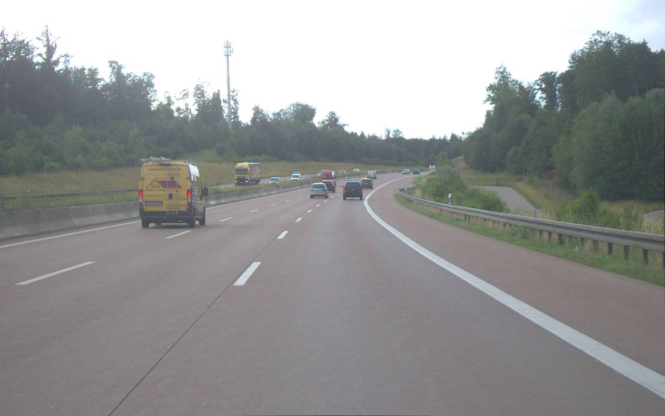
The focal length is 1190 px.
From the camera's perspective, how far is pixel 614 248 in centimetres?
2547

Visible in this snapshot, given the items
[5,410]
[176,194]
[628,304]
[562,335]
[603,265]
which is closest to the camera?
[5,410]

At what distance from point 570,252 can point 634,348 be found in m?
16.1

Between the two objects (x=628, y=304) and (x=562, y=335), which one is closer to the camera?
(x=562, y=335)

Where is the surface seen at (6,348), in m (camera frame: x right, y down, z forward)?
(-3.13, 1.38, 11.47)

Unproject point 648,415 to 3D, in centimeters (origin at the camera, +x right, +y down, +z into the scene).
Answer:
(219, 144, 815)

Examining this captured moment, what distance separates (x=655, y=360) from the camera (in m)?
10.7

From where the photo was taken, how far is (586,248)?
27901mm

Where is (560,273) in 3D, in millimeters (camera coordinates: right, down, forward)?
(4278, 1278, 22043)

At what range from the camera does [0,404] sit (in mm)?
8460

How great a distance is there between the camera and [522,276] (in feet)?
68.9

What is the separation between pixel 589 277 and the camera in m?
20.9

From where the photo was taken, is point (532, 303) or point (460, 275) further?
point (460, 275)

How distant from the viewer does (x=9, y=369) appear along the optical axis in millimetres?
10127

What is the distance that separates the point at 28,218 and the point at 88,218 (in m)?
8.42

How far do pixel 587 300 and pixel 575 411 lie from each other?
28.4 ft

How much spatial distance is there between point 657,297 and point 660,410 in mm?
9141

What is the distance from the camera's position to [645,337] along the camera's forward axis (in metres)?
12.4

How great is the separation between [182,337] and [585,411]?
5.18m

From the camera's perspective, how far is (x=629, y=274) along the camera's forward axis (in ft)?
71.2

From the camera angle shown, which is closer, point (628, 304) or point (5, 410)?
point (5, 410)

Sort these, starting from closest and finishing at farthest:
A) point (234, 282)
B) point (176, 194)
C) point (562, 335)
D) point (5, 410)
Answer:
point (5, 410) < point (562, 335) < point (234, 282) < point (176, 194)

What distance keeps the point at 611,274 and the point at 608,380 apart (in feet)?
41.3
